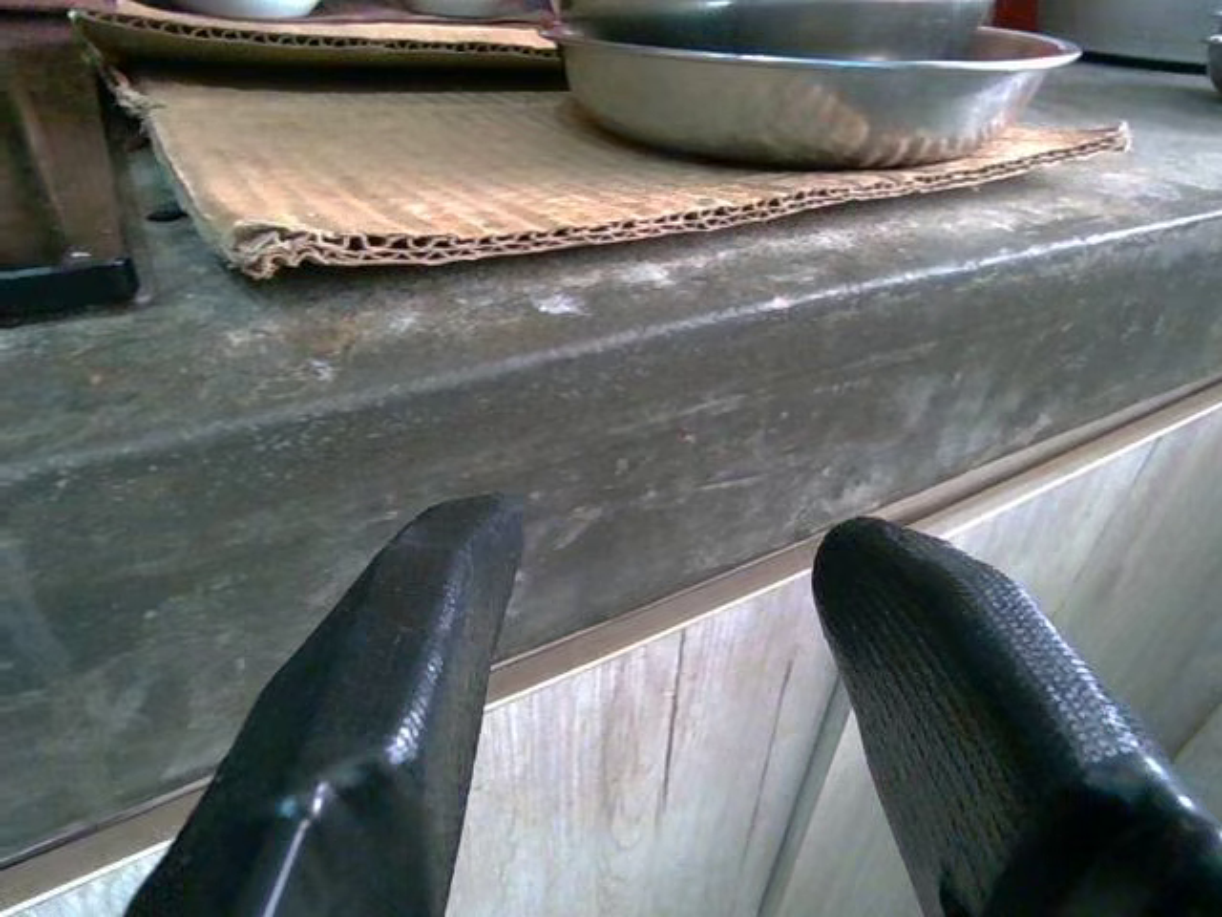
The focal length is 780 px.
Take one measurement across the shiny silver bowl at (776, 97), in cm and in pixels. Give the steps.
Physical span ≈ 13.4 cm
Edge pixels: (575, 97), (1032, 97)
Span in pixels = 1032 - 575 = 457 px
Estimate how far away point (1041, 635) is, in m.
0.068
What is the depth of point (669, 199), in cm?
18.0
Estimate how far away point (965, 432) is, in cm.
23.1
